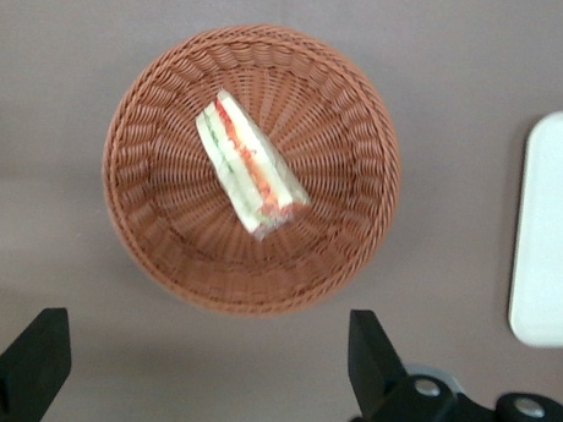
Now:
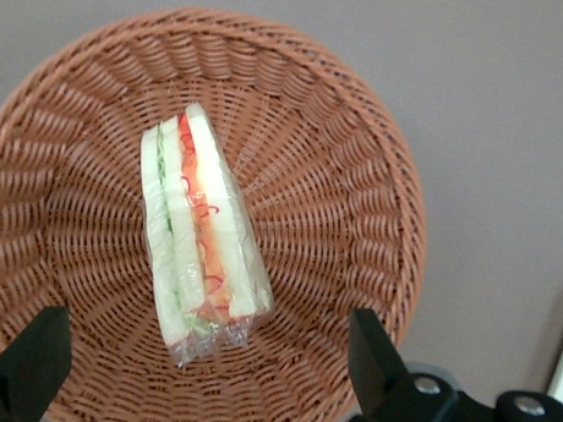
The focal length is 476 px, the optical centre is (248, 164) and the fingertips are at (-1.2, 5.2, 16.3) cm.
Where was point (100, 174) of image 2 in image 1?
[177, 153]
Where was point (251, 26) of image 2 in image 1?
[241, 31]
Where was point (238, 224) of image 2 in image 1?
[270, 156]
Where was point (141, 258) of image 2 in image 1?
[219, 197]
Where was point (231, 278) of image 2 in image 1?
[274, 186]
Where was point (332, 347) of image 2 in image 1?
[357, 216]
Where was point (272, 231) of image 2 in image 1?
[296, 155]
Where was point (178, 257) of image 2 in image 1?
[241, 185]
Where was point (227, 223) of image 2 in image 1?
[263, 157]
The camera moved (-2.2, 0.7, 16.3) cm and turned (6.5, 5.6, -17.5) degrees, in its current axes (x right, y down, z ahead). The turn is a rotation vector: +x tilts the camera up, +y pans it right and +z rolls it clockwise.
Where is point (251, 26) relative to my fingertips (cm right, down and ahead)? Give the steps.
In image 1: (241, 31)
Lens distortion: small
Corrected for the turn = (241, 31) rotated by (-6.5, -5.6, 17.5) degrees = (227, 84)
Parallax in y = 84 - 26 = 58 px
Pixels from centre = 84 - 164 = -80 px
Depth = (focal length * move down - pixels from centre * move ahead) / parallax = (476 * 0.7 - (-80) * 16.3) / 58 = (333.2 - (-1304)) / 58 = 1637.2 / 58 = 28.2 cm
Right of the camera = (x - centre x) * depth / focal length = (251 - 248) * 28.2 / 476 = 0.2 cm
Down from the camera = (y - centre y) * depth / focal length = (26 - 164) * 28.2 / 476 = -8.2 cm
From the fingertips = (right, down, depth) - fingertips = (0.2, -8.2, 28.2) - (-1.2, 5.2, 16.3) = (1.4, -13.4, 11.9) cm
Between the fingers? no
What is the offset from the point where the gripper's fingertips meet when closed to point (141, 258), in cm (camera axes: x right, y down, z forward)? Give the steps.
In image 1: (219, 197)
Lens distortion: small
Corrected for the turn = (219, 197) rotated by (-6.5, -5.6, 17.5) degrees = (155, 234)
Parallax in y = 234 - 258 = -24 px
Pixels from centre = 234 - 164 = 70 px
Depth = (focal length * move down - pixels from centre * move ahead) / parallax = (476 * 0.7 - 70 * 16.3) / (-24) = (333.2 - 1141) / (-24) = -807.8 / (-24) = 33.7 cm
Right of the camera = (x - centre x) * depth / focal length = (141 - 248) * 33.7 / 476 = -7.6 cm
Down from the camera = (y - centre y) * depth / focal length = (258 - 164) * 33.7 / 476 = 6.7 cm
From the fingertips = (right, down, depth) - fingertips = (-7.6, 6.7, 33.7) - (-1.2, 5.2, 16.3) = (-6.4, 1.5, 17.4) cm
Between the fingers? no
